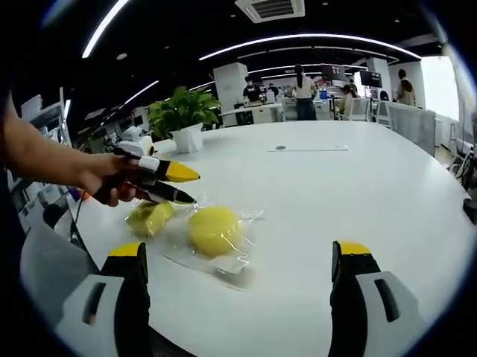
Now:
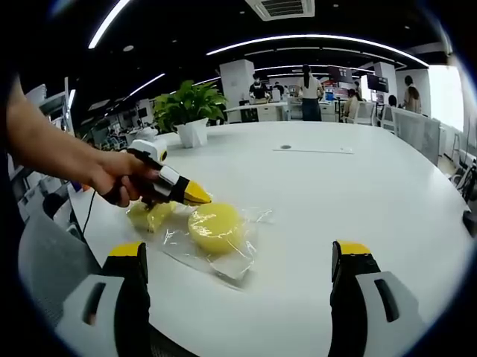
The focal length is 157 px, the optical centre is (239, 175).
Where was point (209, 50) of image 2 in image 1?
[202, 54]
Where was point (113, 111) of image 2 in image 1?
[109, 120]
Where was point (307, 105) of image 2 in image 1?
[301, 105]
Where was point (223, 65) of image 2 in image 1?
[217, 69]
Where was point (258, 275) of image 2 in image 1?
[257, 274]
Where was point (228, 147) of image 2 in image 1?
[224, 150]
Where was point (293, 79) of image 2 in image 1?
[286, 79]
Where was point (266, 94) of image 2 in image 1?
[260, 96]
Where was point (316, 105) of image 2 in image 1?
[310, 105]
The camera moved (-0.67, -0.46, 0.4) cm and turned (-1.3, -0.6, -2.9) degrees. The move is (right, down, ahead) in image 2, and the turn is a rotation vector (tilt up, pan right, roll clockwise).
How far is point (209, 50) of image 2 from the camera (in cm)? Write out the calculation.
Same point in image 1: (202, 54)
Lens distortion: too large to triangulate
Estimated depth: about 325.9 cm
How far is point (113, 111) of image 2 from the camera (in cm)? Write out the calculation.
Same point in image 1: (109, 120)
Lens distortion: too large to triangulate
Estimated depth: about 408.5 cm
